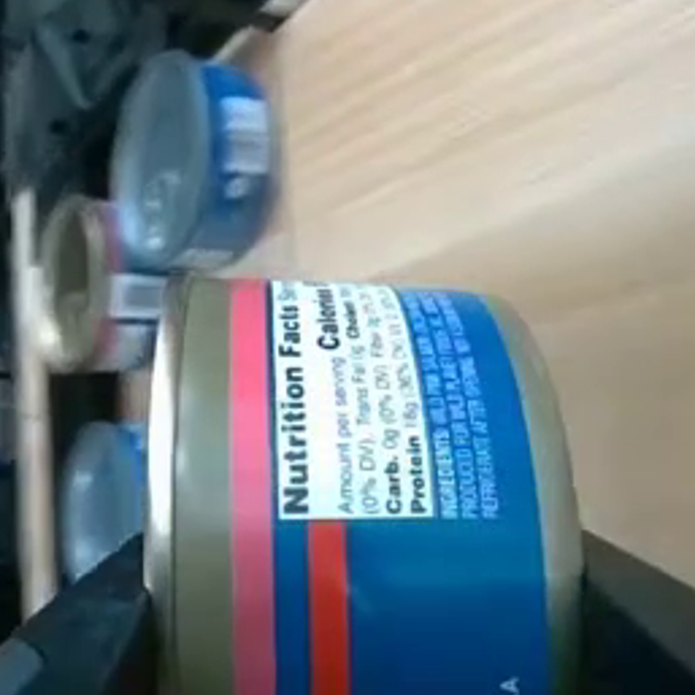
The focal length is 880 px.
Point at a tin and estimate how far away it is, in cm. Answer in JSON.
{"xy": [350, 574], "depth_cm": 8.1}
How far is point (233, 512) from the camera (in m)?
0.082
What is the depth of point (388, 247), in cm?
25.5
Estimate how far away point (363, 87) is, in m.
0.280
